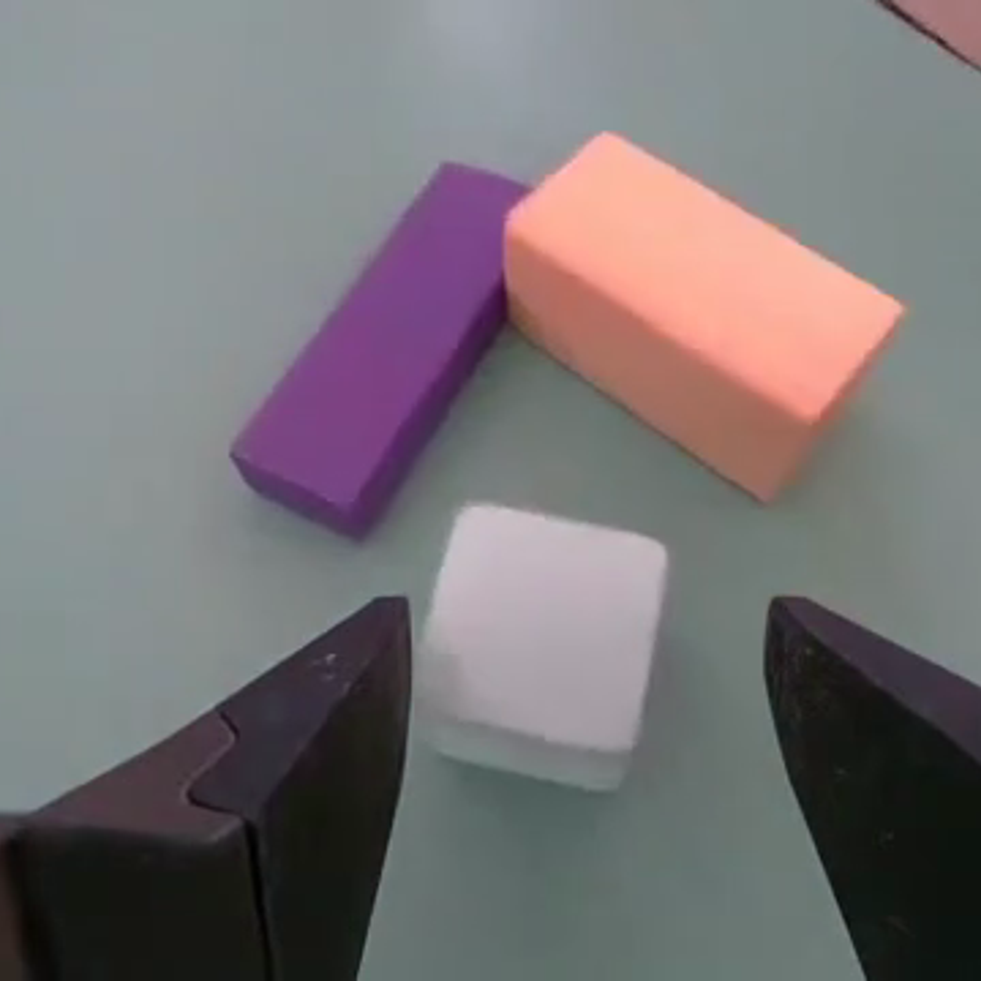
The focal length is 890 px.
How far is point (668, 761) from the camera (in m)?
0.135
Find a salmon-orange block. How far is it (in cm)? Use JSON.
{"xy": [704, 309], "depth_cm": 13.6}
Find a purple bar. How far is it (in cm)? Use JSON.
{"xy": [380, 382], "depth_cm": 14.9}
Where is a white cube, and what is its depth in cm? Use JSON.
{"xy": [543, 647], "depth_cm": 11.1}
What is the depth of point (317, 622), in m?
0.146
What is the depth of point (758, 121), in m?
0.191
